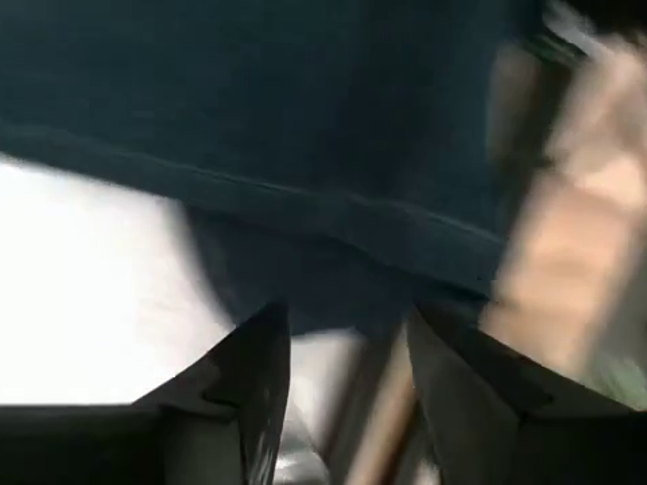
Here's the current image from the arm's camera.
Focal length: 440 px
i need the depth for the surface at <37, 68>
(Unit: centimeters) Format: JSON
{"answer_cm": 16.6}
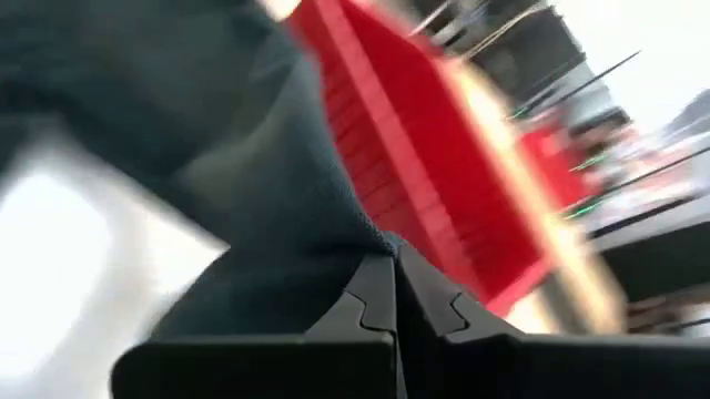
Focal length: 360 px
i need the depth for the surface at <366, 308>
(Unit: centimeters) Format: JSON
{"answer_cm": 6.7}
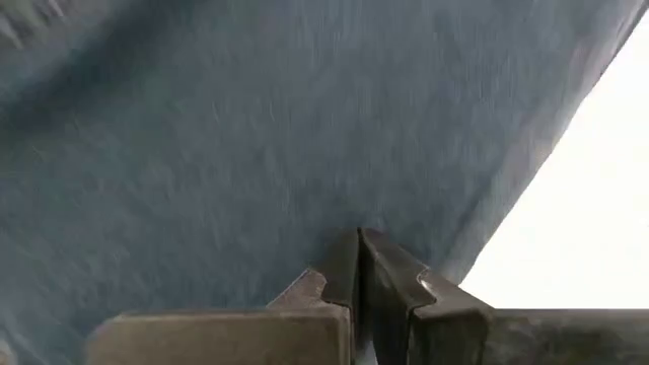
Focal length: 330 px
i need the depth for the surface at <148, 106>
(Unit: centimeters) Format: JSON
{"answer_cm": 11.6}
